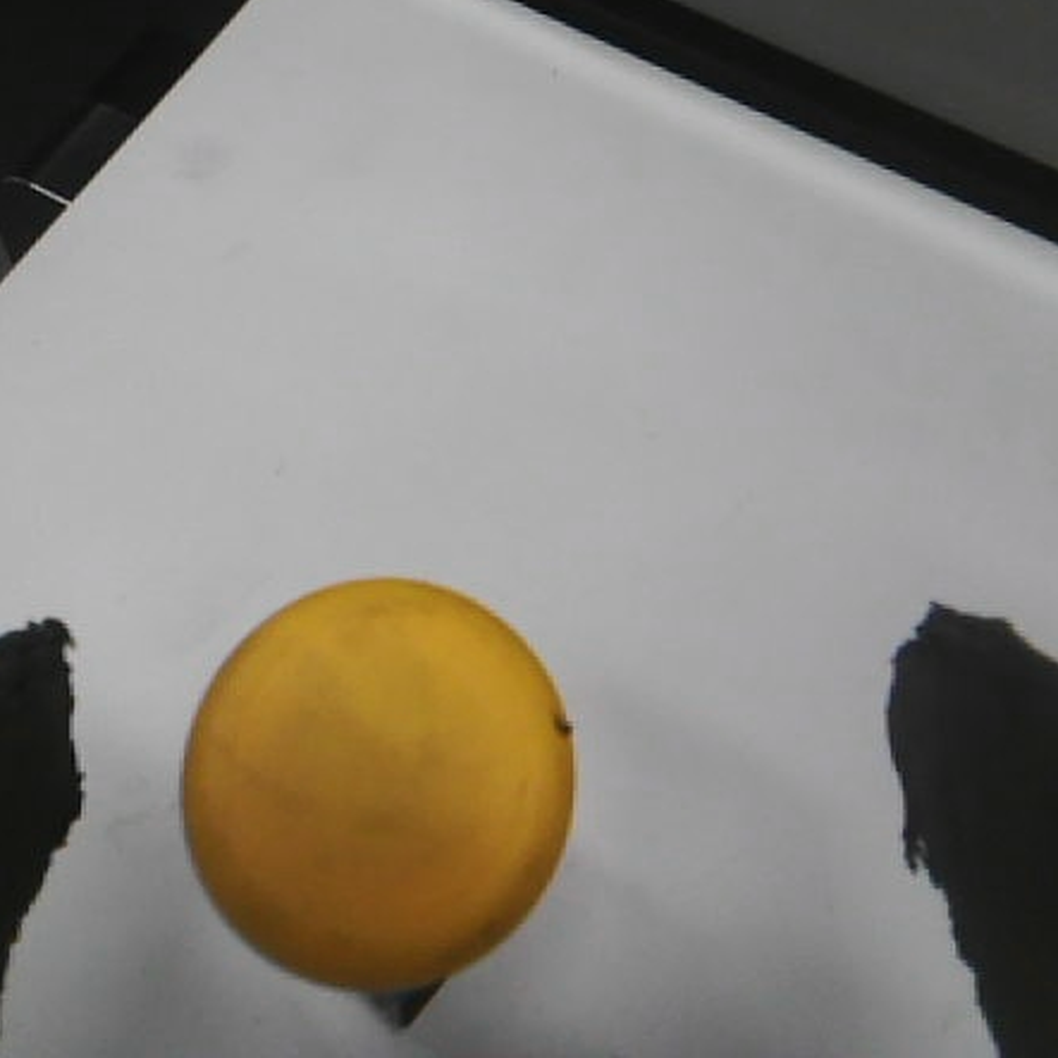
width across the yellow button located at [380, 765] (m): 0.038
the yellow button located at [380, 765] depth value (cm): 11.2
